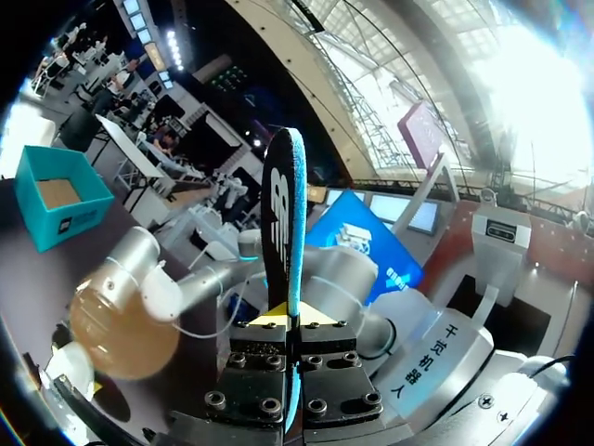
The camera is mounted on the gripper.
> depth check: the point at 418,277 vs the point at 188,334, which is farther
I'd go with the point at 418,277.
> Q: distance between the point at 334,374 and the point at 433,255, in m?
Estimated: 2.56 metres.
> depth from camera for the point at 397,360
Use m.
0.31 metres, roughly.
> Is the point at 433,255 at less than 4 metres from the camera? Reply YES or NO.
YES
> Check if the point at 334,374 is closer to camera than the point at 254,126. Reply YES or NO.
YES
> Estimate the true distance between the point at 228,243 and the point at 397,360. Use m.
1.79 metres or so.
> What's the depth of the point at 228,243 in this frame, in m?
Looks like 1.86 metres.
